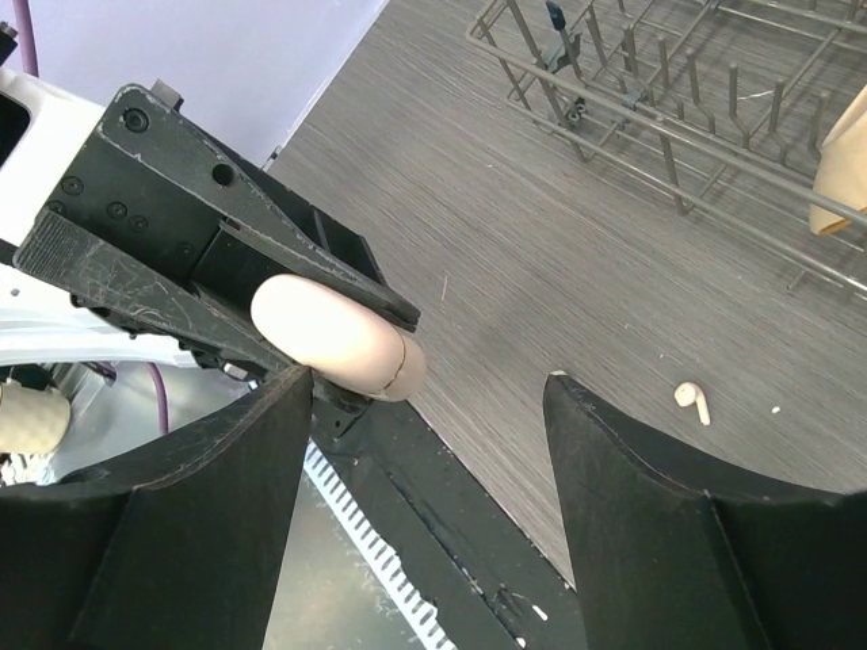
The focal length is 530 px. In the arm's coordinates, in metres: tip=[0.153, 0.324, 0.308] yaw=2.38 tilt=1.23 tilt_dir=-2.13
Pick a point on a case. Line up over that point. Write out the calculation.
Case: at (340, 340)
Where the gripper would land: (623, 453)
Error right in the image ≈ -0.016 m
Error up in the image ≈ 0.011 m
Image right, in the arm's axes = (cos(yaw), sin(yaw)) = (cos(2.38), sin(2.38)) = (-0.724, 0.690)
Image up, in the arm's axes = (-sin(yaw), cos(yaw)) = (-0.690, -0.724)
Move = error right × image right + error up × image up = -0.016 × (-0.724, 0.690) + 0.011 × (-0.690, -0.724) = (0.004, -0.019) m
New position = tip + move = (0.153, 0.324) + (0.004, -0.019) = (0.157, 0.305) m
Distance to move = √(0.004² + (-0.019)²) = 0.019 m
Lined up before the move (within 0.02 m)? 0.019 < 0.02, so yes
